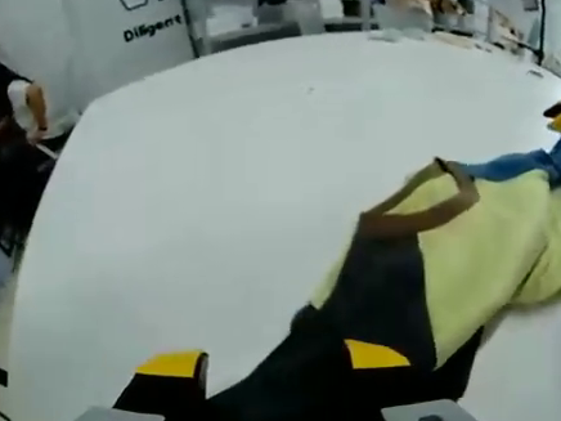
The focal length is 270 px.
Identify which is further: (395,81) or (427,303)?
(395,81)

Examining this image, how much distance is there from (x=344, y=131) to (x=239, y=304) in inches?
9.56

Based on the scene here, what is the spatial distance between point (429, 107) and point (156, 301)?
44.9 cm

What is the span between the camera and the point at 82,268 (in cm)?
21.1

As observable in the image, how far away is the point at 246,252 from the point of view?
20.7 cm

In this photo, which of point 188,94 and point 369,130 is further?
point 188,94

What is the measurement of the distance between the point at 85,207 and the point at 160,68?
7.706 ft

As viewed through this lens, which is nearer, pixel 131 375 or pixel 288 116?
pixel 131 375

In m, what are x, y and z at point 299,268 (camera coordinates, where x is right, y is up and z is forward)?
(0.013, -0.041, 0.192)

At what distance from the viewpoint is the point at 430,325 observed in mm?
128

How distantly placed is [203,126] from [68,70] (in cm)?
212.0

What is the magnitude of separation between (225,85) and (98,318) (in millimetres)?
492

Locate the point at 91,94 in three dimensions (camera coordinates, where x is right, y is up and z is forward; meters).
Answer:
(-1.648, 1.055, 1.843)

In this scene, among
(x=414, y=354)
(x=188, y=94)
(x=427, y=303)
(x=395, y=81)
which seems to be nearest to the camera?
(x=414, y=354)

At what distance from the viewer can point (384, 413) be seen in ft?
0.182

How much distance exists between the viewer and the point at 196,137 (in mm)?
359

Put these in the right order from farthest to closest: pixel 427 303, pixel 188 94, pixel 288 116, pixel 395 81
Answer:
pixel 188 94, pixel 395 81, pixel 288 116, pixel 427 303

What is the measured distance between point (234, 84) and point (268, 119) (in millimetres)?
212

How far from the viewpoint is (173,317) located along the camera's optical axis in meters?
0.172

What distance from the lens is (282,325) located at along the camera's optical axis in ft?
0.534

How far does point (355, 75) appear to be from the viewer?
19.51 inches

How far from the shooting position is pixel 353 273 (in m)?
0.167

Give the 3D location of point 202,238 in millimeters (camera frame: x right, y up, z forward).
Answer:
(-65, -24, 222)
